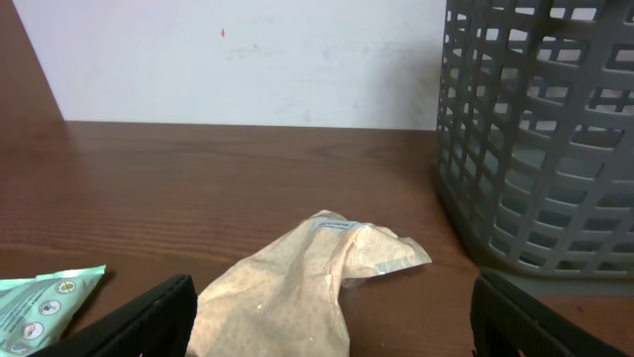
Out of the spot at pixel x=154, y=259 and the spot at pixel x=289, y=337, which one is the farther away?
the spot at pixel x=154, y=259
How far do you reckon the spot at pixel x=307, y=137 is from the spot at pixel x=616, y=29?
18.1 inches
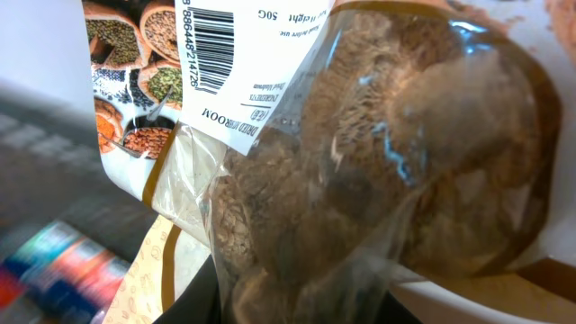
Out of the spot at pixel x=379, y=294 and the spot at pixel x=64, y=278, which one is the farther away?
the spot at pixel x=64, y=278
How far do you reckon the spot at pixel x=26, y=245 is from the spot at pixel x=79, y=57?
10.8 inches
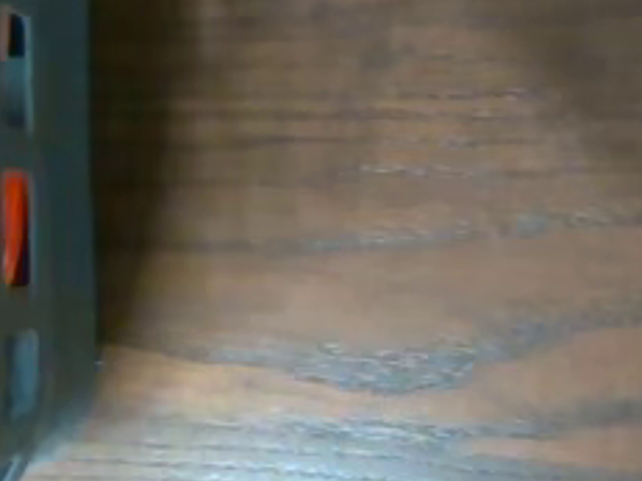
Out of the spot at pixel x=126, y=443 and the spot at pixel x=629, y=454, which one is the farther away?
the spot at pixel x=126, y=443
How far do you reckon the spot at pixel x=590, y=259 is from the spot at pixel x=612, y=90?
1.6 inches
